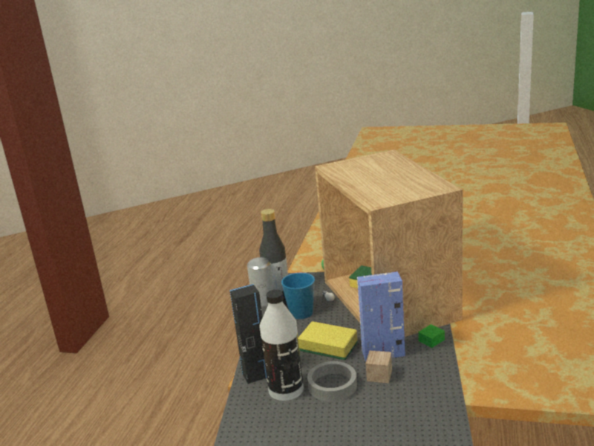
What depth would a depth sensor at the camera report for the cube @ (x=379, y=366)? about 1.32 m
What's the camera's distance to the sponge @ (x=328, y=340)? about 1.43 m
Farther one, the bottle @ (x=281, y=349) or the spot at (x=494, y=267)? the spot at (x=494, y=267)
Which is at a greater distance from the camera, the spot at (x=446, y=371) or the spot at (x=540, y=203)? the spot at (x=540, y=203)
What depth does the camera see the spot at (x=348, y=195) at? about 1.43 m
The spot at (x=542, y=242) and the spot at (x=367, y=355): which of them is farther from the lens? the spot at (x=542, y=242)
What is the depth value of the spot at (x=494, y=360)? about 1.37 m
